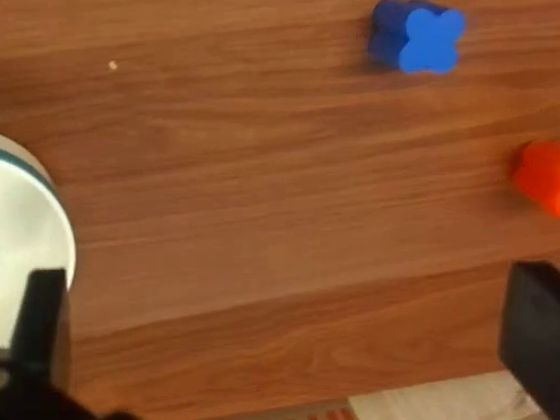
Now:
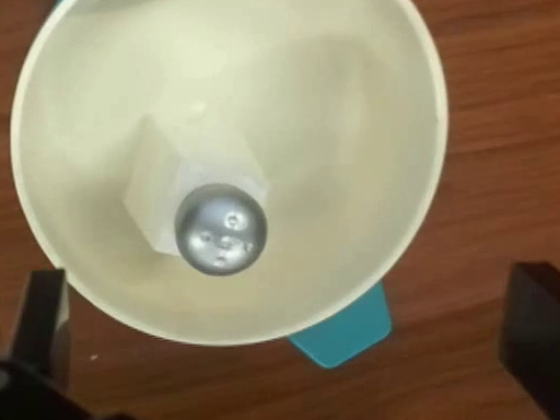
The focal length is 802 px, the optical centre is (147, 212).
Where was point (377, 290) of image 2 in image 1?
hidden
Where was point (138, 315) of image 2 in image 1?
out of view
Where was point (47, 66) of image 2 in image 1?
out of view
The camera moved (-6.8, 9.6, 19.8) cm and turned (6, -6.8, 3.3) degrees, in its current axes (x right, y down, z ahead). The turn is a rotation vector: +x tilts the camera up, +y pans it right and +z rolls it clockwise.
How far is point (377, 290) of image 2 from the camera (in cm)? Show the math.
Same point in image 1: hidden, so can't triangulate
Depth by eye ≈ 24.8 cm
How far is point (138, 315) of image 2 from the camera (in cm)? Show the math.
Same point in image 1: out of view, so can't triangulate
Depth by eye ≈ 24.5 cm
